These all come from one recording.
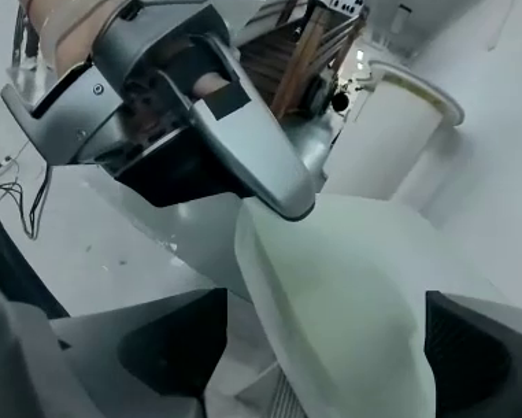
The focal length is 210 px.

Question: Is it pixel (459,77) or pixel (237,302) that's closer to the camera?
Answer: Out of pixel (459,77) and pixel (237,302), closest to the camera is pixel (237,302).

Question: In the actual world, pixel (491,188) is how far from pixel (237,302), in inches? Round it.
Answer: Pixel (491,188) and pixel (237,302) sit about 34 inches from each other.

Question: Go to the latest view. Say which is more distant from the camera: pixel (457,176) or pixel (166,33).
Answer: Between pixel (457,176) and pixel (166,33), the more distant from the lens is pixel (457,176).

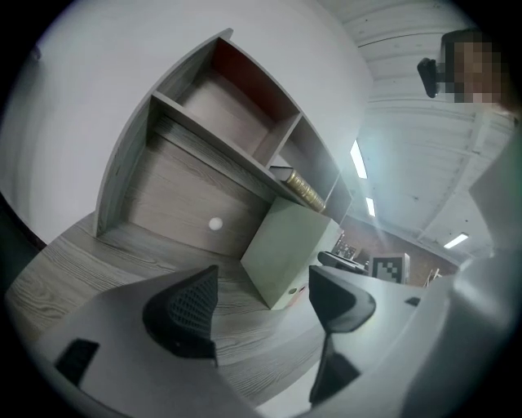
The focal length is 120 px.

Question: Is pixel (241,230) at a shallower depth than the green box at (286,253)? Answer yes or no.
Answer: no

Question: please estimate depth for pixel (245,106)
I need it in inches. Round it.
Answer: The depth at pixel (245,106) is 13 inches.

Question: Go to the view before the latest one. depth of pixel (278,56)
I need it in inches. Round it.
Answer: The camera is separated from pixel (278,56) by 117 inches.

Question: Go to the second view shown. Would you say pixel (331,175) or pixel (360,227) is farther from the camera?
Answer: Of pixel (331,175) and pixel (360,227), the more remote from the camera is pixel (360,227).

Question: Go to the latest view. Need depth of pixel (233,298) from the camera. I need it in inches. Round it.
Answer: The image puts pixel (233,298) at a depth of 11 inches.

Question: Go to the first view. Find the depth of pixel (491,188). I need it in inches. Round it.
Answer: In camera coordinates, pixel (491,188) has a depth of 15 inches.

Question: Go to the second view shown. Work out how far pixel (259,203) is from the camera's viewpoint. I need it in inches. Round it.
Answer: Along the camera's viewing axis, pixel (259,203) is 19 inches out.

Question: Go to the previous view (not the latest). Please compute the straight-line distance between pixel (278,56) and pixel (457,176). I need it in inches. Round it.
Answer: The distance of pixel (278,56) from pixel (457,176) is about 135 inches.

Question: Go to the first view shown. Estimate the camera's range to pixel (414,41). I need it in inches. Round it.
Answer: Pixel (414,41) has a depth from the camera of 102 inches.

